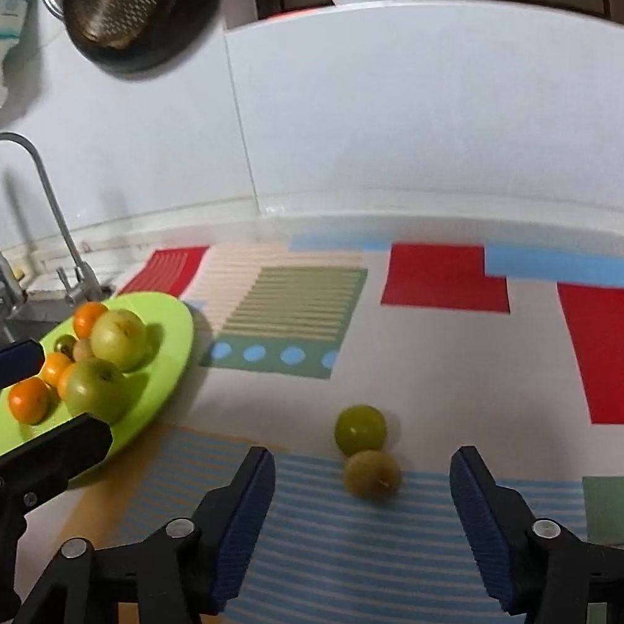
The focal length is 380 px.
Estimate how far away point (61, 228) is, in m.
0.330
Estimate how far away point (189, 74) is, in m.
0.285
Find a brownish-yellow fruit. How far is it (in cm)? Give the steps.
Pixel: (372, 473)
Endpoints: (343, 472), (402, 477)
Size in pixels = sqrt((402 - 343)^2 + (477 - 472)^2) = 59 px
Real size ≈ 2.8 cm
Distance = focal length * real size / size in pixels = 380 * 2.8 / 59 = 18.0 cm
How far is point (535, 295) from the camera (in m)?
0.300
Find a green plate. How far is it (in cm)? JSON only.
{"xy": [168, 319], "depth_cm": 29.7}
